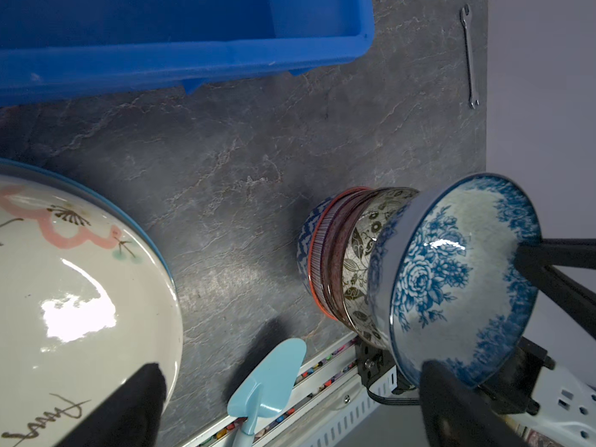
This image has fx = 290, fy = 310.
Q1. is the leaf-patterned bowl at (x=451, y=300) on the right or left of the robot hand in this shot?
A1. right

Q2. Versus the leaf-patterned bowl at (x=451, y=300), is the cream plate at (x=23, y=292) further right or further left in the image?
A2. left

